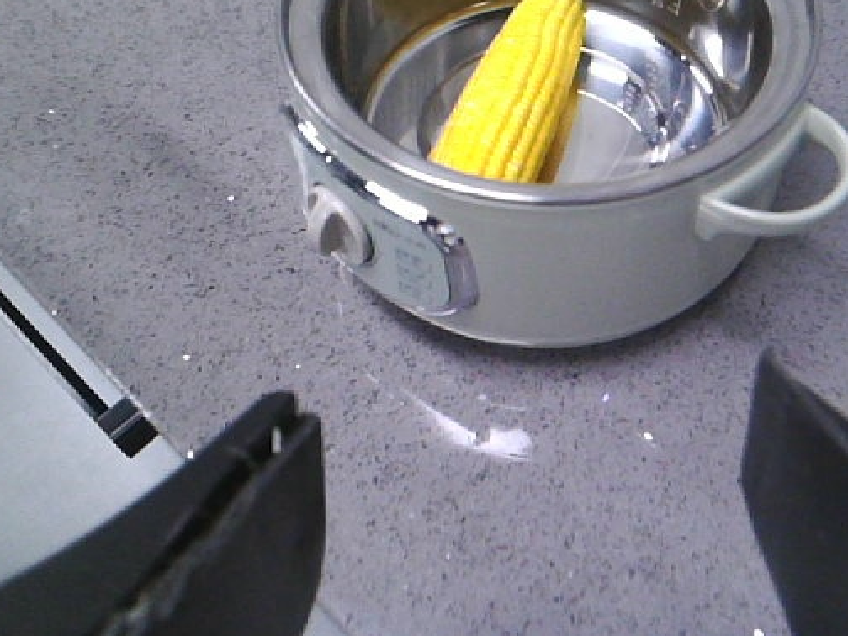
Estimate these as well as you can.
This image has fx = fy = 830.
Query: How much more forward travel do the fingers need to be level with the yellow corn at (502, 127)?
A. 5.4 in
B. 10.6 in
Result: B.
